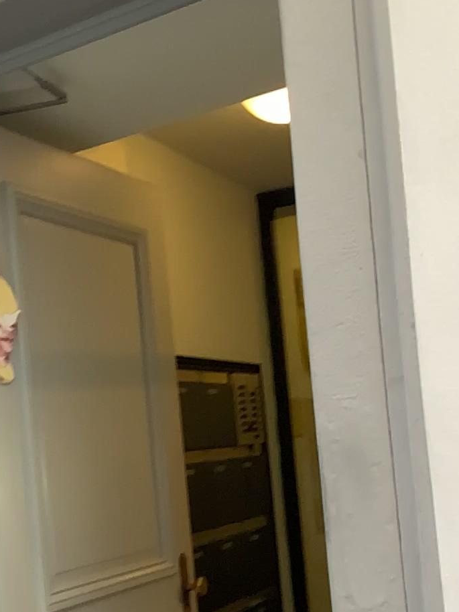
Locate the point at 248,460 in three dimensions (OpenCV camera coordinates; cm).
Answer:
(8, 62, 428)

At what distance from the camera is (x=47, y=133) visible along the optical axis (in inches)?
113

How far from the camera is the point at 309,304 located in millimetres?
1655

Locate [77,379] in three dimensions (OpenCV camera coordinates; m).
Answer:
(-0.41, 0.20, 2.85)

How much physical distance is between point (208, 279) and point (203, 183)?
399 mm

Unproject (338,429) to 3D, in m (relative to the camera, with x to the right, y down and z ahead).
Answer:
(0.16, 0.18, 1.59)

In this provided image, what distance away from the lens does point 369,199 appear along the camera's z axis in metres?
1.60

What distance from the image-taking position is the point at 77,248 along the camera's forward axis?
296 cm

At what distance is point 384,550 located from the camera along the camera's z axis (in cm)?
153

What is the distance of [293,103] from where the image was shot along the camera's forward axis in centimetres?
170

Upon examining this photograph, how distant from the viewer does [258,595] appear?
4.19 m

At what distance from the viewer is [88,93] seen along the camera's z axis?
2.71 m

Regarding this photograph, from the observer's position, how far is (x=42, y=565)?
2.56 metres
